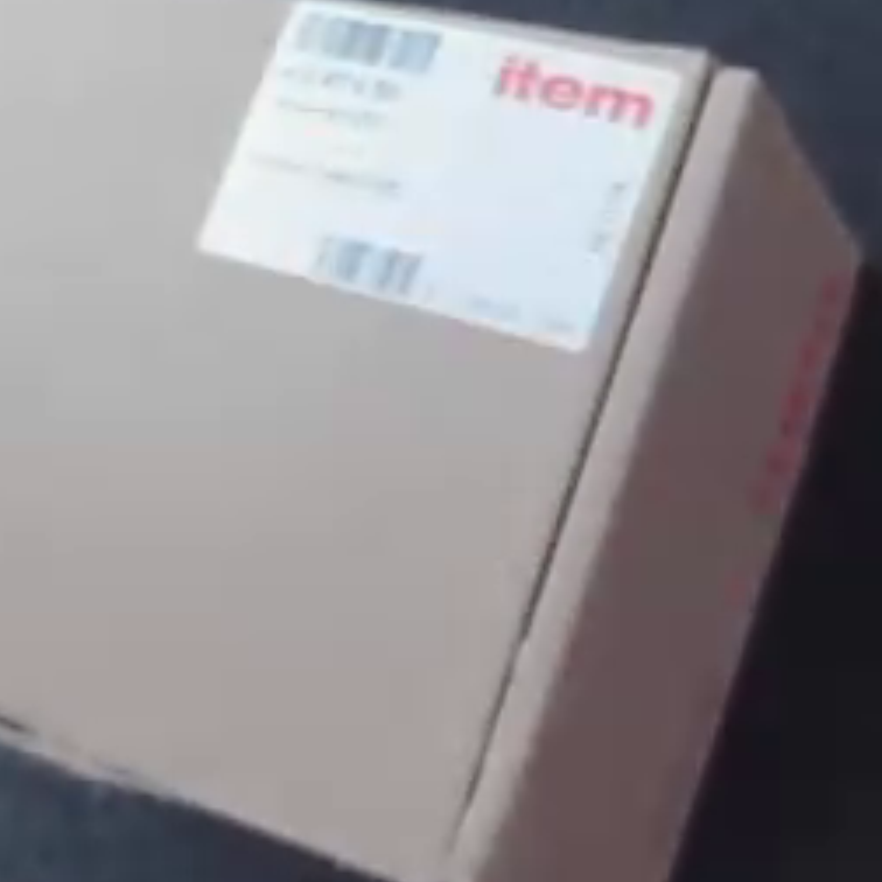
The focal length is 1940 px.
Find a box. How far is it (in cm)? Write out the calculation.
Pixel: (278, 404)
Edge pixels: (144, 790), (394, 10)
Size in the image = sqrt((394 - 144)^2 + (790 - 10)^2) = 819 px
Physical size ≈ 12.5 cm
Distance from the camera = focal length * physical size / size in the image = 1940 * 12.5 / 819 = 29.6 cm
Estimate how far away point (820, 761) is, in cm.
33.9
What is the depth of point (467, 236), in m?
0.27
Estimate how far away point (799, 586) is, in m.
0.34
